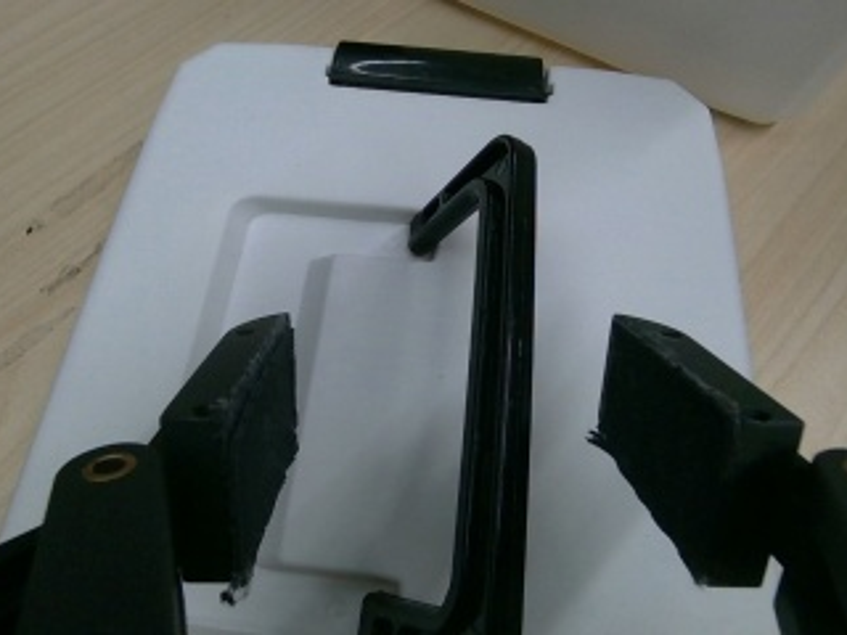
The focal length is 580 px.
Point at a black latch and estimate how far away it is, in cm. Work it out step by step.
Pixel: (440, 70)
Endpoints: (332, 62), (546, 80)
Size in the image = sqrt((546 - 332)**2 + (80 - 62)**2) = 215 px
Actual size ~ 6.8 cm
Depth = focal length * actual size / size in the image = 580 * 6.8 / 215 = 18.3 cm
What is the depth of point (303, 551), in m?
0.130
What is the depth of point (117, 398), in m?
0.144
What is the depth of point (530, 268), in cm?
10.8
